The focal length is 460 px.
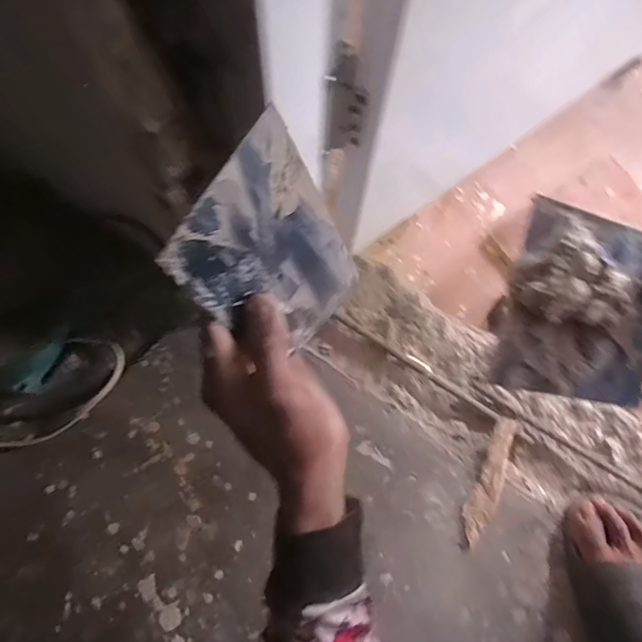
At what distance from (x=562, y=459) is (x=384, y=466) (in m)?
0.22

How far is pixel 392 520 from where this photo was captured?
0.52 meters

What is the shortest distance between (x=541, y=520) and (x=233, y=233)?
0.49 metres

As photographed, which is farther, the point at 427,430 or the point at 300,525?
the point at 427,430

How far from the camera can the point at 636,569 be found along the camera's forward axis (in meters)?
0.46

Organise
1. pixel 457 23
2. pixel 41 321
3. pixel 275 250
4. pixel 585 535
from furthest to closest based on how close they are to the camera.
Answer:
pixel 457 23 > pixel 41 321 > pixel 585 535 > pixel 275 250

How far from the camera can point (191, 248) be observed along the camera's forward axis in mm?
229

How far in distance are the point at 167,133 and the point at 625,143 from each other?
1.04 m

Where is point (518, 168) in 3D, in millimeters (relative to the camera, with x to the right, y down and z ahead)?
(435, -335, 1003)

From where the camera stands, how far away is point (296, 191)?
265mm

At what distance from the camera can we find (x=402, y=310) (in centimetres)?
60.4

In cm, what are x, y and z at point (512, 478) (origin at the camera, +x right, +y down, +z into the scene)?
(22.4, 18.4, 53.3)

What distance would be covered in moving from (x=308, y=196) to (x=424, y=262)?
69.5 cm

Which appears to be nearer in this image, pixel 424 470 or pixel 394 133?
pixel 424 470

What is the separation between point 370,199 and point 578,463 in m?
0.69

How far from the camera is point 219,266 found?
0.25 metres

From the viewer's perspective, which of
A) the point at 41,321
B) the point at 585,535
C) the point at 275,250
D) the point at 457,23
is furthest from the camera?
the point at 457,23

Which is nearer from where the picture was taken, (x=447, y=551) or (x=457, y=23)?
(x=447, y=551)

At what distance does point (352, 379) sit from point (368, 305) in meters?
0.11

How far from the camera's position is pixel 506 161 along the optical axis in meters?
1.01

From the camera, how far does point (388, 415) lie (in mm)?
553

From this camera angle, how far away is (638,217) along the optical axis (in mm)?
978

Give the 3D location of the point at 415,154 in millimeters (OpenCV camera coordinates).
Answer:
(216, -378, 1037)
